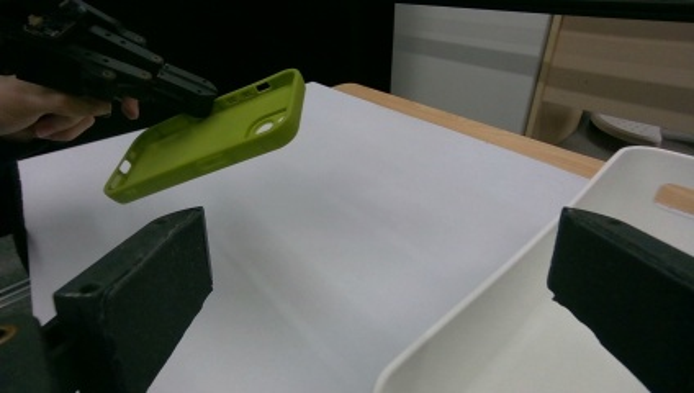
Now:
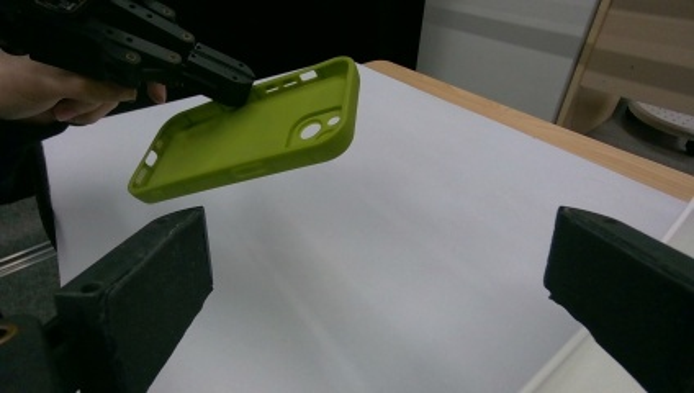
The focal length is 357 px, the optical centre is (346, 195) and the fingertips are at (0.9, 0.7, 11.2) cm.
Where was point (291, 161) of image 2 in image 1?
[247, 151]
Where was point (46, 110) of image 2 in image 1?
[27, 127]
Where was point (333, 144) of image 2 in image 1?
[281, 133]
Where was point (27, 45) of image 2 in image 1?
[13, 66]
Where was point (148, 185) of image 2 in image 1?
[122, 186]
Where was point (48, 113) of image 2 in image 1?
[28, 131]
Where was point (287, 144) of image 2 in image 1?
[244, 139]
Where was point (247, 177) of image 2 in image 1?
[211, 169]
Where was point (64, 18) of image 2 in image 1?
[48, 42]
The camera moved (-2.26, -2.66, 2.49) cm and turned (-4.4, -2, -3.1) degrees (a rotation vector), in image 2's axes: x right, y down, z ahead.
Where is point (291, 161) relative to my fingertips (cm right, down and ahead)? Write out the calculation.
In image 1: (247, 151)
Lens distortion: small
Corrected for the turn = (247, 151) rotated by (4.4, 2, 3.1) degrees = (262, 118)
Shift in y = 118 - 161 = -43 px
Pixels from centre = 118 - 195 = -77 px
Depth = (focal length * move down - pixels from centre * move ahead) / shift = (357 * (-2.66) - (-77) * 2.49) / (-43) = (-949.62 - (-191.73)) / (-43) = -757.89 / (-43) = 17.6 cm
Right of the camera = (x - centre x) * depth / focal length = (291 - 346) * 17.6 / 357 = -2.7 cm
Down from the camera = (y - centre y) * depth / focal length = (161 - 195) * 17.6 / 357 = -1.7 cm
Offset = (right, down, depth) - fingertips = (-2.7, -1.7, 17.6) - (0.9, 0.7, 11.2) = (-3.6, -2.4, 6.4) cm
Would closing now pinch that exact spot? no
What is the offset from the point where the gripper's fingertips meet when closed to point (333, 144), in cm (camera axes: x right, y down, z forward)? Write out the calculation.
In image 1: (281, 133)
Lens distortion: small
Corrected for the turn = (281, 133) rotated by (4.4, 2, 3.1) degrees = (297, 102)
Shift in y = 102 - 144 = -42 px
Pixels from centre = 102 - 195 = -93 px
Depth = (focal length * move down - pixels from centre * move ahead) / shift = (357 * (-2.66) - (-93) * 2.49) / (-42) = (-949.62 - (-231.57)) / (-42) = -718.05 / (-42) = 17.1 cm
Right of the camera = (x - centre x) * depth / focal length = (333 - 346) * 17.1 / 357 = -0.6 cm
Down from the camera = (y - centre y) * depth / focal length = (144 - 195) * 17.1 / 357 = -2.4 cm
Offset = (right, down, depth) - fingertips = (-0.6, -2.4, 17.1) - (0.9, 0.7, 11.2) = (-1.5, -3.1, 5.9) cm
Would closing now pinch that exact spot? no
